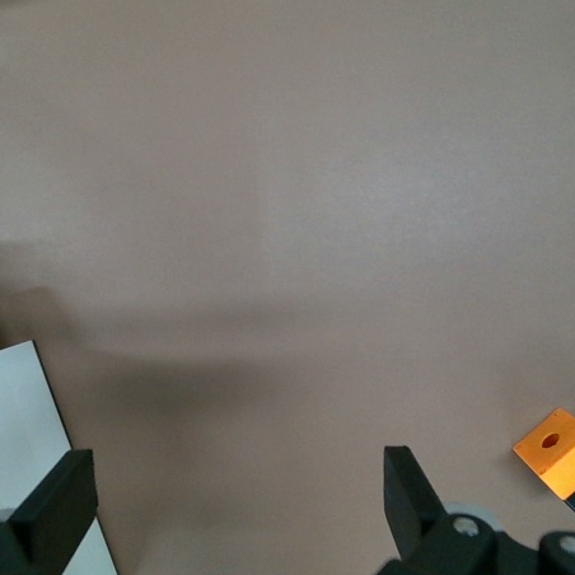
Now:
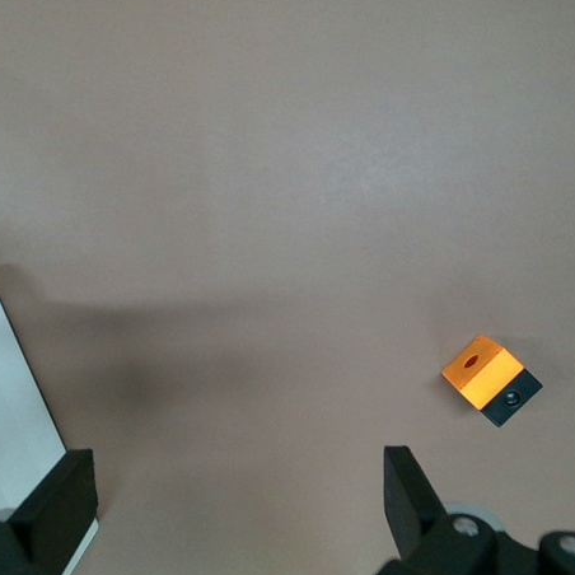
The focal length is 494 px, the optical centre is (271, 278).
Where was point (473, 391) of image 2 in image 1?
[556, 477]
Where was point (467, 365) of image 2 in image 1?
[546, 445]
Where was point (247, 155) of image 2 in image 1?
[304, 201]
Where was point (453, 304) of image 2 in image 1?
[528, 372]
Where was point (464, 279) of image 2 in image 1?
[542, 345]
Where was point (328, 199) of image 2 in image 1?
[391, 250]
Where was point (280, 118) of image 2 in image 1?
[341, 162]
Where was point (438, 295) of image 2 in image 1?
[511, 362]
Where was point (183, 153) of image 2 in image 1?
[235, 196]
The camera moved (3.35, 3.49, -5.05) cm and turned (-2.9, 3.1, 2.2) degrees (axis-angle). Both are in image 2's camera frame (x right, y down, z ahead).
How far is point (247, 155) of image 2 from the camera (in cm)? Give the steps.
In image 1: (304, 201)
Lens distortion: small
Corrected for the turn = (304, 201) rotated by (2.9, -3.1, -2.2) degrees = (274, 175)
Disparity in x = 274 − 247 = 27 px
Pixels from centre = 274 − 271 = 3 px
Depth = (focal length × move right − pixels from centre × move ahead) ÷ disparity = (494 × 3.35 − 3 × (-5.05)) ÷ 27 = (1654.9 − (-15.15)) ÷ 27 = 1670.05 ÷ 27 = 61.9 cm
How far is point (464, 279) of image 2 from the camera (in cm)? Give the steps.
In image 1: (542, 345)
Lens distortion: small
Corrected for the turn = (542, 345) rotated by (2.9, -3.1, -2.2) degrees = (509, 309)
Disparity in x = 509 − 464 = 45 px
Pixels from centre = 509 − 271 = 238 px
Depth = (focal length × move right − pixels from centre × move ahead) ÷ disparity = (494 × 3.35 − 238 × (-5.05)) ÷ 45 = (1654.9 − (-1201.9)) ÷ 45 = 2856.8 ÷ 45 = 63.5 cm
